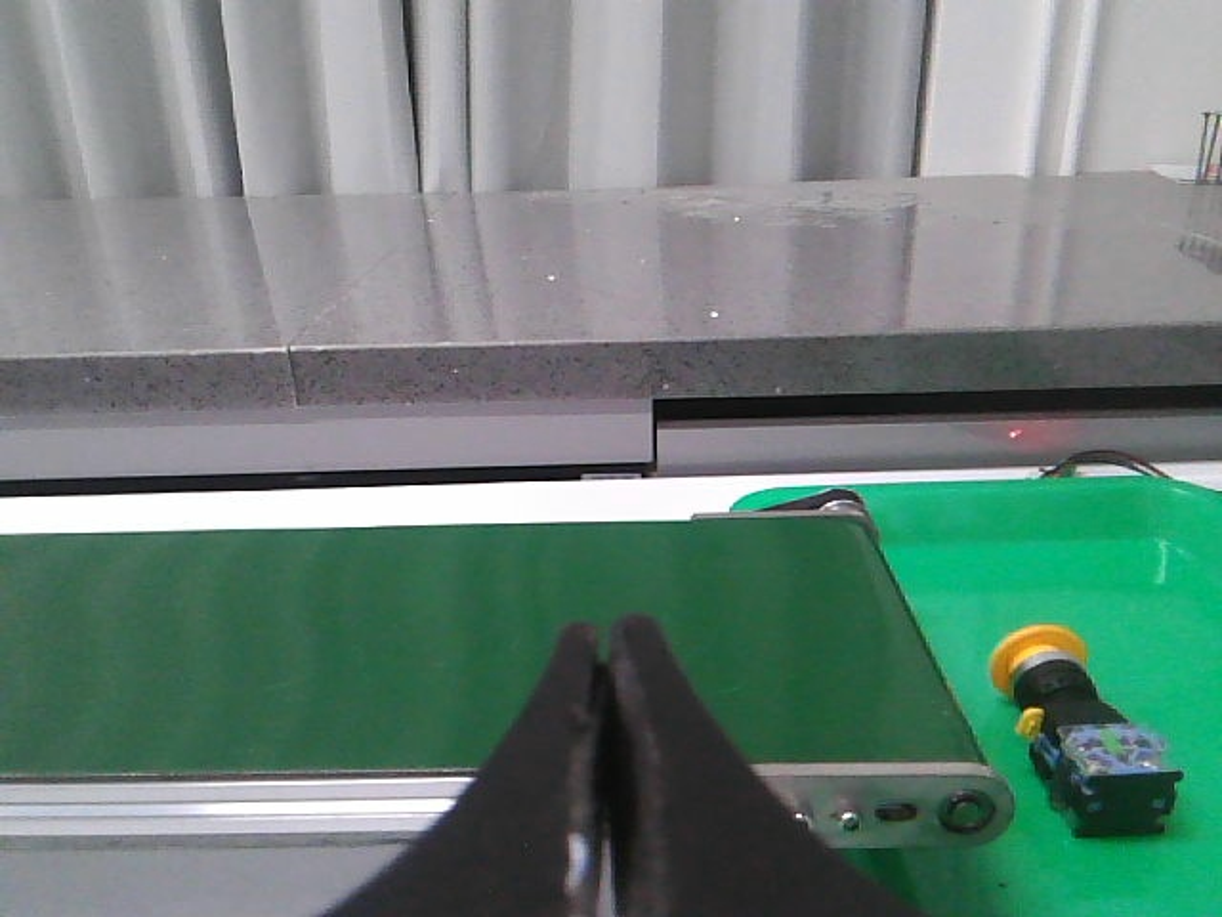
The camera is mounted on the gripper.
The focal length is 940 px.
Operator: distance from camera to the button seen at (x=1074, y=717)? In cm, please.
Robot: roughly 34.6 cm
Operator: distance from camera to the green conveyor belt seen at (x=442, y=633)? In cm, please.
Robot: roughly 33.8 cm
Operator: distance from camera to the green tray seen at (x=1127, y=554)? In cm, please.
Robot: roughly 50.3 cm
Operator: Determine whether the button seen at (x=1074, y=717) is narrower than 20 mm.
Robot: no
